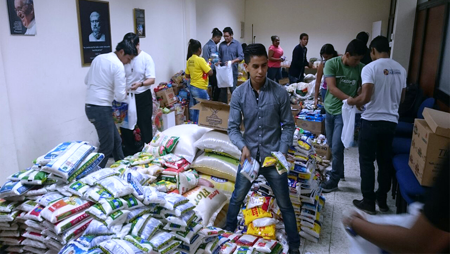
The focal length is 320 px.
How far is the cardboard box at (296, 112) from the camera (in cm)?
560.5
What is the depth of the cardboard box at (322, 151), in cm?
426.6
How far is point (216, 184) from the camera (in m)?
3.04
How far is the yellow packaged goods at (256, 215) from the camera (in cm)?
265.4
